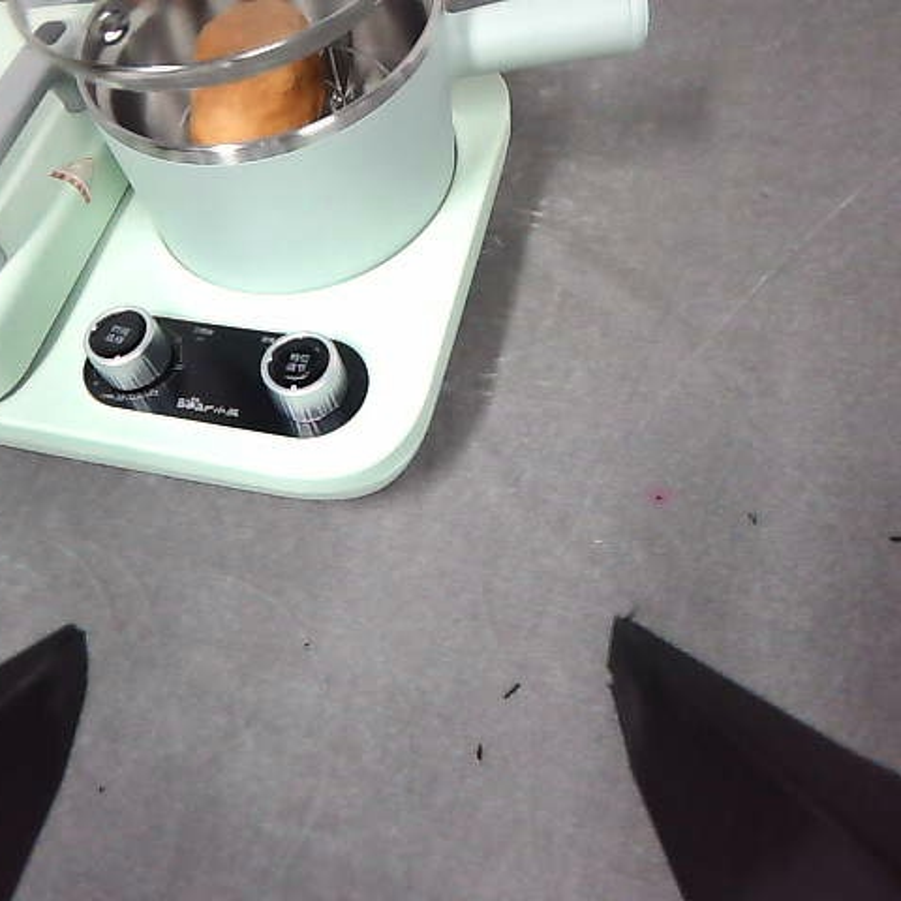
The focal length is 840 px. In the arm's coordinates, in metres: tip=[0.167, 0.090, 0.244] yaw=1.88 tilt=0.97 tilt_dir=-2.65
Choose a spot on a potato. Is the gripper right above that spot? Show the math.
Potato: pixel (265, 81)
Going straight down, the gripper lands at: (509, 864)
Error right in the picture ≈ -0.055 m
Error up in the picture ≈ 0.267 m
Picture right, in the arm's axes = (cos(yaw), sin(yaw)) = (cos(1.88), sin(1.88)) = (-0.304, 0.953)
Picture up, in the arm's axes = (-sin(yaw), cos(yaw)) = (-0.953, -0.304)
Move = error right * picture right + error up * picture up = -0.055 * (-0.304, 0.953) + 0.267 * (-0.953, -0.304) = (-0.238, -0.134) m
New position = tip + move = (0.167, 0.090) + (-0.238, -0.134) = (-0.071, -0.044) m
Distance to move = sqrt((-0.238)^2 + (-0.134)^2) = 0.273 m
Lined up (within 0.02 m)? 0.273 >= 0.02, so no
